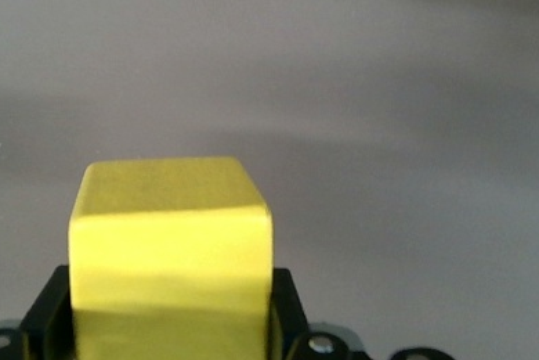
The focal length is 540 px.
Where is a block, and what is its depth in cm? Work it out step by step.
Pixel: (172, 273)
Edges: (69, 283), (271, 273)
Apparent size = √((271 - 69)² + (283 - 273)²) = 202 px
Physical size ≈ 5.0 cm
Distance = focal length · physical size / apparent size = 540 · 5.0 / 202 = 13.4 cm
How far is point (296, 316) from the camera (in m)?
0.13
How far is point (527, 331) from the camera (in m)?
0.37
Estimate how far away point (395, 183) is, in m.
0.34
